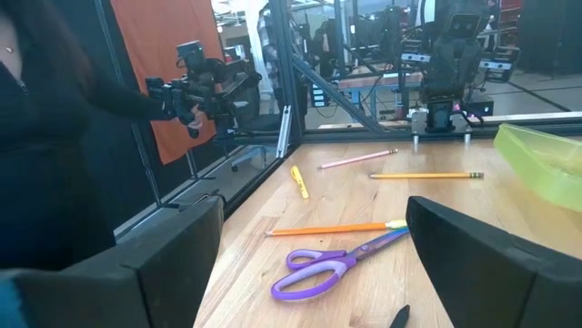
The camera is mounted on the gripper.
Someone sees this photo directly on a screen. Which half, left or right, should they look at to find the black pen at (403,314)?
Right

Does the black pen at (403,314) come before or after the image centre in a left-to-right scan?
After

